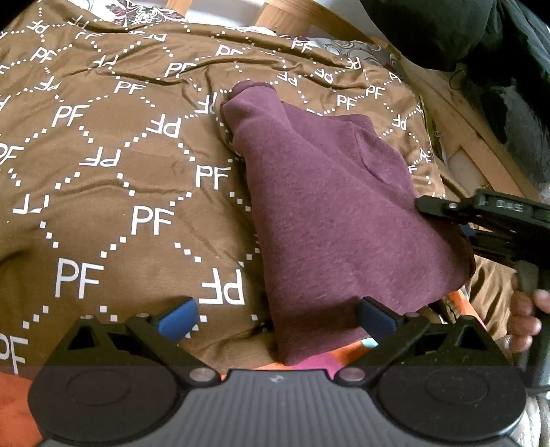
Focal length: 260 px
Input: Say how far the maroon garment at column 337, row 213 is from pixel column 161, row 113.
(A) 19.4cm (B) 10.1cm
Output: A
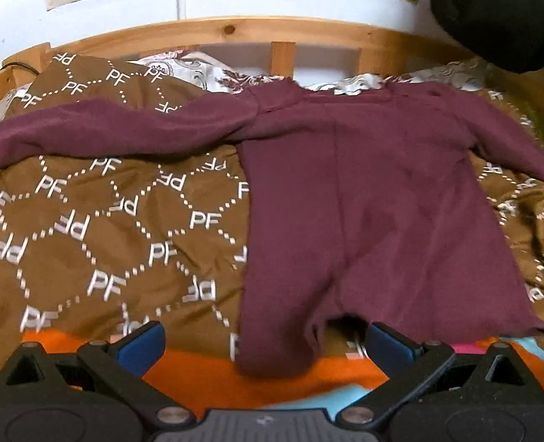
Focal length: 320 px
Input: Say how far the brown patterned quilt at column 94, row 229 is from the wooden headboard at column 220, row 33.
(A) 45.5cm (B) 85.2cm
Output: A
